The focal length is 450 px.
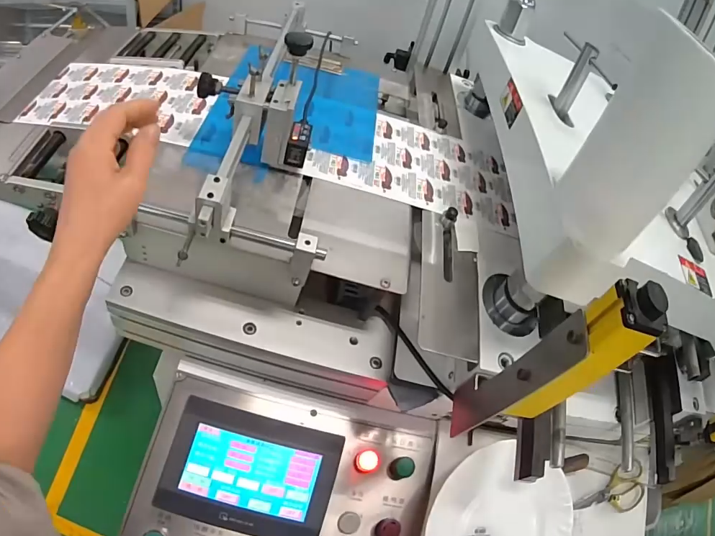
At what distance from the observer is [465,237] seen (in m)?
0.544

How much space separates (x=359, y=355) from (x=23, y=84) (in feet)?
2.160

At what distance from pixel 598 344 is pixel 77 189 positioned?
386 mm

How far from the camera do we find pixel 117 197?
0.278m

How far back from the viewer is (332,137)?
57.9cm

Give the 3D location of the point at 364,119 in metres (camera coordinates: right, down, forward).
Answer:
(0.018, -0.214, 0.625)

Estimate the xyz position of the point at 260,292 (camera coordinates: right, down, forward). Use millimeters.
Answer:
(-111, 28, 502)

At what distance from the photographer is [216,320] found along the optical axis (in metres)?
0.476

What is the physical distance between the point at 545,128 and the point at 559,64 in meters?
0.311

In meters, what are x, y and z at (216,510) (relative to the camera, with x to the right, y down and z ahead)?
(-0.144, 0.285, 0.441)

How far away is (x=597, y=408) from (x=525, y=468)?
213mm

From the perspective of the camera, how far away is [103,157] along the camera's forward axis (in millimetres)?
267

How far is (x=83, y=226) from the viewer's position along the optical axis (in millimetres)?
257

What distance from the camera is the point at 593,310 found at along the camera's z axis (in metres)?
0.293

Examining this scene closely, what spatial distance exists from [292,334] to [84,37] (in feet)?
2.304

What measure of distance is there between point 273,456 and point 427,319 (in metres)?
0.241

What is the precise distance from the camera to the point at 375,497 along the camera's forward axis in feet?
1.681

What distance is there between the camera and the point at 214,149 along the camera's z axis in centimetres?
51.2
